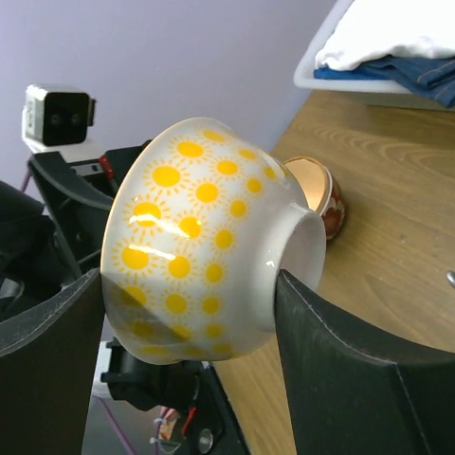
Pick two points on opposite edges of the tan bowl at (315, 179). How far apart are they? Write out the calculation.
Actual size ≈ 10.5 cm
Edge pixels: (300, 156), (340, 226)
Size in pixels = √((340 − 300)² + (226 − 156)²) = 81 px
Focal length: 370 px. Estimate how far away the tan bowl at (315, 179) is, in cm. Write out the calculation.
Depth = focal length × actual size / size in pixels = 370 × 10.5 / 81 = 48.0 cm
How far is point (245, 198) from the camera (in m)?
0.137
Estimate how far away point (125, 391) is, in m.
0.485
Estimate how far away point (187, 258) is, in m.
0.130
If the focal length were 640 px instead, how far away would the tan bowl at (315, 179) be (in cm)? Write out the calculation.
Depth = focal length × actual size / size in pixels = 640 × 10.5 / 81 = 83.0 cm
